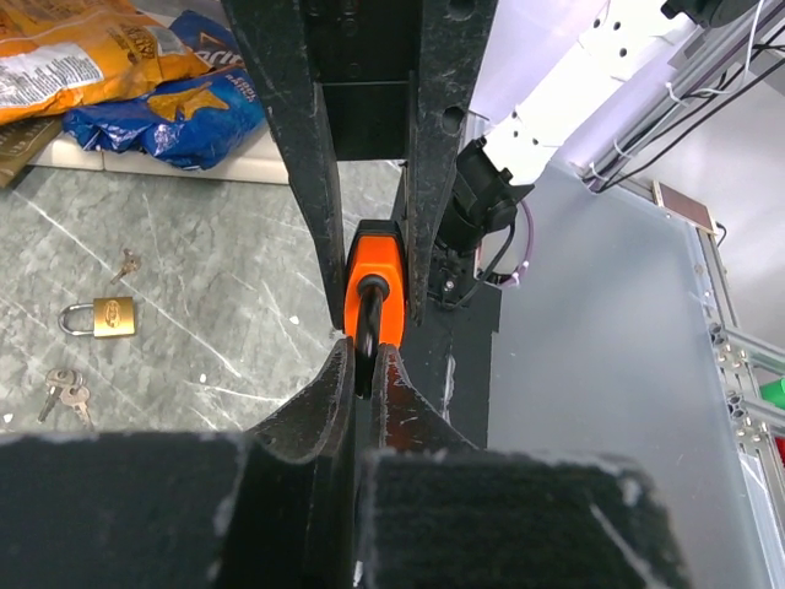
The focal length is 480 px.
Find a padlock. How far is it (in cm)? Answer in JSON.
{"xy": [113, 315], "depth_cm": 41.8}
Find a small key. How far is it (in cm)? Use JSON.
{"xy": [75, 398], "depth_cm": 38.4}
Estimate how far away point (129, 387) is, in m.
0.405
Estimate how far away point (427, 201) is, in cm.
16.6
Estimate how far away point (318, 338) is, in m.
0.495
